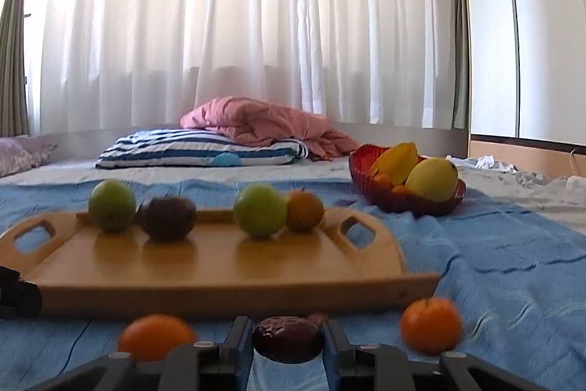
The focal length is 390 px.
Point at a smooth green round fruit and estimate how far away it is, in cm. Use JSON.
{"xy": [259, 207], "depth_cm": 40.7}
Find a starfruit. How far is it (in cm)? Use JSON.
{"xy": [398, 159], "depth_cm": 66.7}
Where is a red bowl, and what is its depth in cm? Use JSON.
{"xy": [360, 162], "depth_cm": 71.0}
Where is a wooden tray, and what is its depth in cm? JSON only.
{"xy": [86, 270], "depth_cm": 31.3}
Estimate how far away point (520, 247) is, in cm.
41.9
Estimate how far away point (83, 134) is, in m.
1.654
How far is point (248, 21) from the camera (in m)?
1.662
